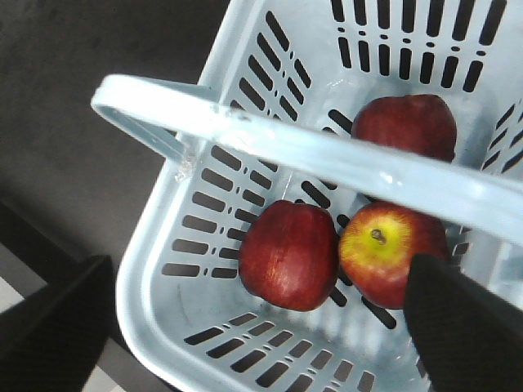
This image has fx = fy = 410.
Q: how much sideways and how much vertical for the gripper to target the handle at <286, 139>
Give it in centimeters. Number only. Use signs: + is left and down.
A: (-0.9, -3.8)
Q: Check: the maroon apple at <288, 256> lies to the left of the end effector? Yes or no?
A: no
Q: How far do I need to slide sideways to line up with the blushed apple at <388, 249> in centimeters? Number only. Positive means left.
A: -8.8
Q: Say the depth of the handle at <286, 139>. Give it in centimeters. Number only.
A: 13.3
